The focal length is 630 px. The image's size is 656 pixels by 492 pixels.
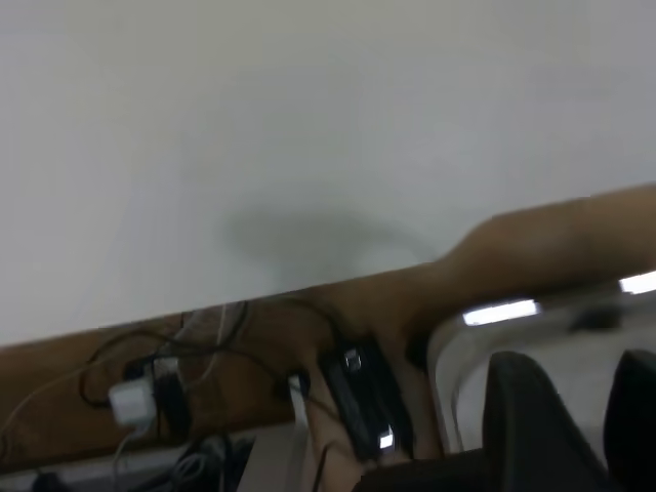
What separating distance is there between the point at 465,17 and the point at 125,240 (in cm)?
29.5

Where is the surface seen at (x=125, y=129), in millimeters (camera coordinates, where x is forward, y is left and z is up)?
(462, 153, 91)

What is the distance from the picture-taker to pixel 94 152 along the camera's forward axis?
0.464m

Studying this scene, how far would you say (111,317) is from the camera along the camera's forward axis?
0.473m

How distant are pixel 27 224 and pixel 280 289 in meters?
0.193

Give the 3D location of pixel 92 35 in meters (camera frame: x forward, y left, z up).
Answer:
(0.457, 0.174, 0.157)

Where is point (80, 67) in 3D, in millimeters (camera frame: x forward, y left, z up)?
(459, 184, 135)

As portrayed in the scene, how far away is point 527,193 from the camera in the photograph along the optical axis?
458 millimetres

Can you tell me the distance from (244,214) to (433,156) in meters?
0.145

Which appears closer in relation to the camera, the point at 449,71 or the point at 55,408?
the point at 449,71

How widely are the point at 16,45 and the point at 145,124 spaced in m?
0.108

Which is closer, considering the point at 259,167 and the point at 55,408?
the point at 259,167

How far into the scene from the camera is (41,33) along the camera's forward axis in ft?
1.502

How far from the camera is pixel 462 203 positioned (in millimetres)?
459

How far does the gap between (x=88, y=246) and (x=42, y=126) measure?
93mm

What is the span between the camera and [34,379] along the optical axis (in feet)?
5.216

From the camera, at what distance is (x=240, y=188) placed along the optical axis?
1.520 ft

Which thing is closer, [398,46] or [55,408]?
[398,46]

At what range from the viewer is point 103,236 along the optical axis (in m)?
0.469

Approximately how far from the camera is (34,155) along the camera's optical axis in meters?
0.466

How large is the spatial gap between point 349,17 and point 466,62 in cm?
9.0
